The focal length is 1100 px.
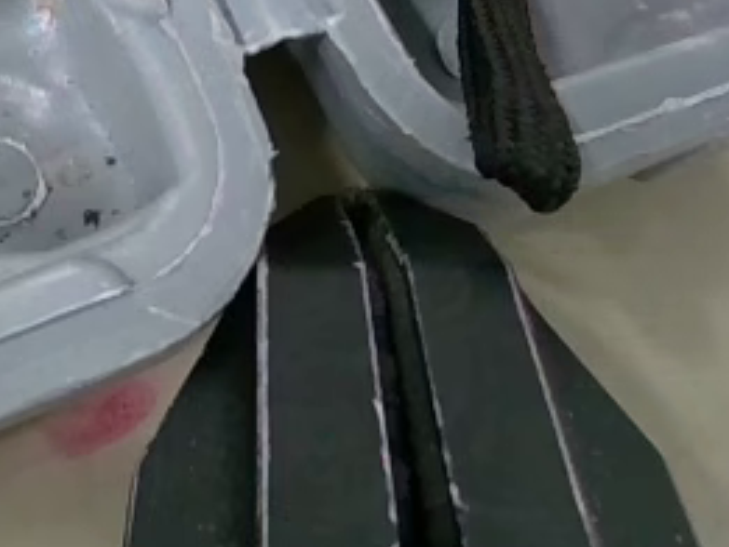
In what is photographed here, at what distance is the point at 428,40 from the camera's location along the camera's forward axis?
0.099 metres

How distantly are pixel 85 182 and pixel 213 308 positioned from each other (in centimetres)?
2.2

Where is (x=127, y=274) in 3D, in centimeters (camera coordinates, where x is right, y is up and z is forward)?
(-1.7, 0.0, 7.5)

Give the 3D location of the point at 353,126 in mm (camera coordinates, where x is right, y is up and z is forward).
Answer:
(-1, 12, 89)

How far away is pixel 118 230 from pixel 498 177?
0.095ft

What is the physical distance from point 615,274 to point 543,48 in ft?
0.073

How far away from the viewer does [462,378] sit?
0.073 metres

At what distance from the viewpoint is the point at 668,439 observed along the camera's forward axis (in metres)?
0.099

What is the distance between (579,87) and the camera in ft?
0.298

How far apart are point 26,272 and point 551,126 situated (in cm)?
4.1

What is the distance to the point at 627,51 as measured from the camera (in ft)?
0.349

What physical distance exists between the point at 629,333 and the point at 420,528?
0.043 meters

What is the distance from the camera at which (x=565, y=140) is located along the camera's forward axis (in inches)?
3.33

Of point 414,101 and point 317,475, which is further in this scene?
point 414,101

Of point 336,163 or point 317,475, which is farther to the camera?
point 336,163

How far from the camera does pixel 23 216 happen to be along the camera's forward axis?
0.088m

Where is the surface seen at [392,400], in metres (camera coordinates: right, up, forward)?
(0.002, -0.008, 0.073)

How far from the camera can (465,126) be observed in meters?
0.086

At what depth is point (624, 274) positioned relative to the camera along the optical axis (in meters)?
0.103

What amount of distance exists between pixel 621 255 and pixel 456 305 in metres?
0.028
